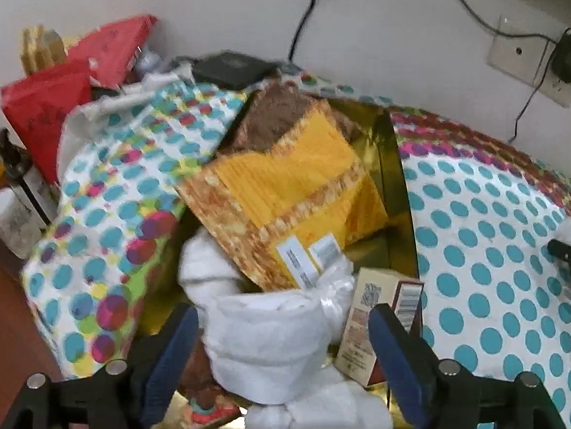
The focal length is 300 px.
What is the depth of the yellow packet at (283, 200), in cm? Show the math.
Real size: about 8.6 cm
Opposite edges: (255, 152), (324, 269)
Size in pixels = sqrt((324 - 255)^2 + (269 - 152)^2) = 136 px
Depth = focal length * real size / size in pixels = 300 * 8.6 / 136 = 19.0 cm
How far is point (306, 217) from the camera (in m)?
0.186
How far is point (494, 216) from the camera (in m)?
0.283
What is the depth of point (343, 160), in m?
0.199
